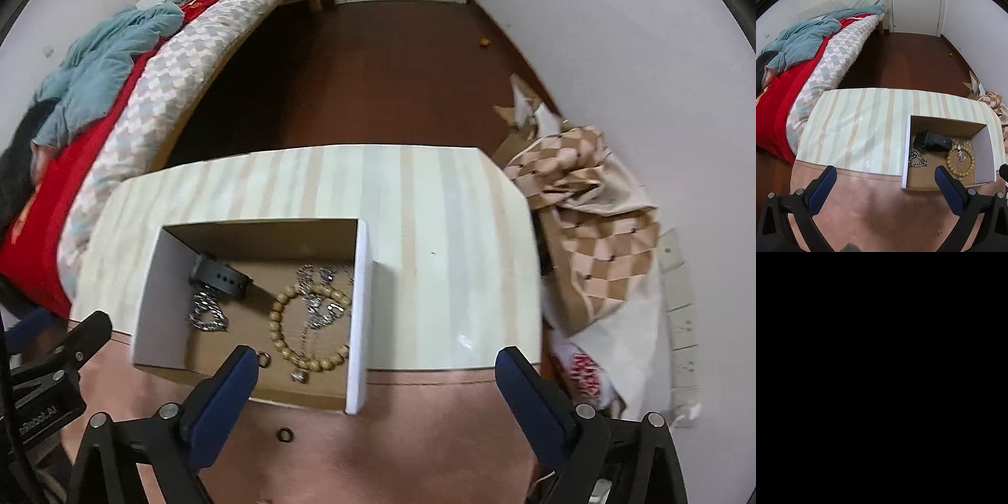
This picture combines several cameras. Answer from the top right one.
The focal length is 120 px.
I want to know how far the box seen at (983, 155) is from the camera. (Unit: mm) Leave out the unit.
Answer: 173
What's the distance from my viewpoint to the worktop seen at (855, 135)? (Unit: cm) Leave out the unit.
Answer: 25.8
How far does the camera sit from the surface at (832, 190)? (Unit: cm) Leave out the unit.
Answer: 20.4
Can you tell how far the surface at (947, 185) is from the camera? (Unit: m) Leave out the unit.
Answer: 0.076
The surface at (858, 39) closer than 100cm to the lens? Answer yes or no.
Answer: Yes
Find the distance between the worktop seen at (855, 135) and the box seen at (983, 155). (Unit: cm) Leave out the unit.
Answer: 28.3
